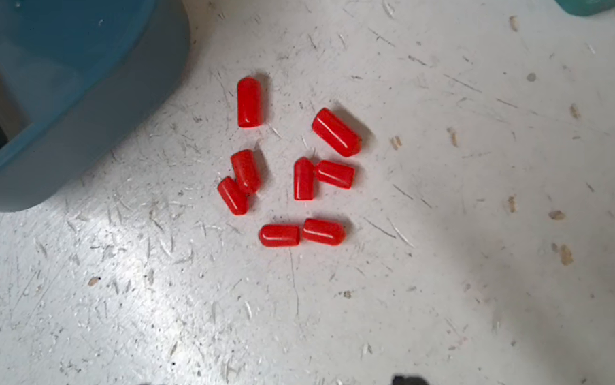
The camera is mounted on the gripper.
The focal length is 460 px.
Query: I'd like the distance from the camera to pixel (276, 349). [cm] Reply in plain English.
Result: Measured from the camera, pixel (276, 349) is 21.3 cm away.
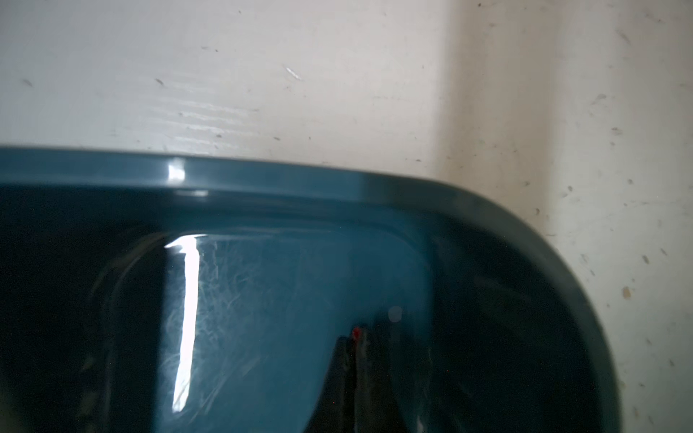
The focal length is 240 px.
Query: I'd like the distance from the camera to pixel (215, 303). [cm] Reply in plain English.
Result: Measured from the camera, pixel (215, 303) is 9.4 cm away.
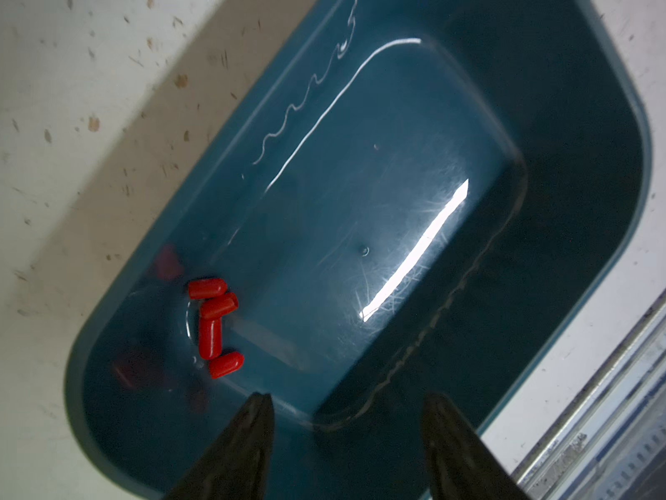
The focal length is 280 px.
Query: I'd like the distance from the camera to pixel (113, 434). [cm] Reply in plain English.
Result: Measured from the camera, pixel (113, 434) is 11.1 cm away.
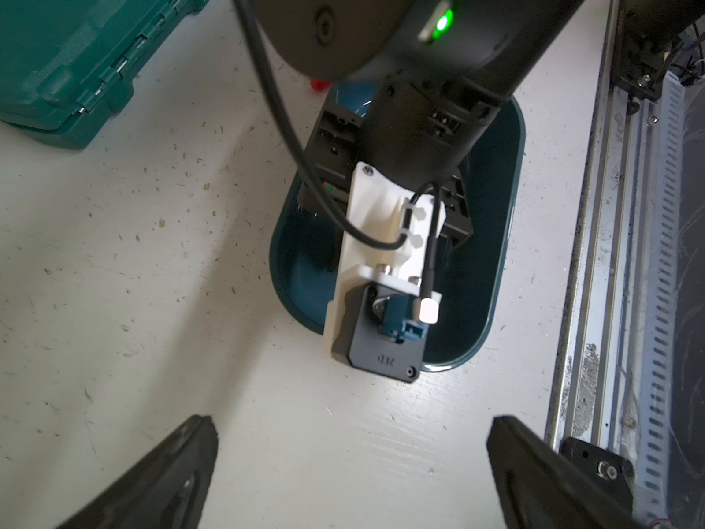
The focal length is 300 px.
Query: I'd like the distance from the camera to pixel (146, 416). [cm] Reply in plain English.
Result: Measured from the camera, pixel (146, 416) is 21.1 cm away.
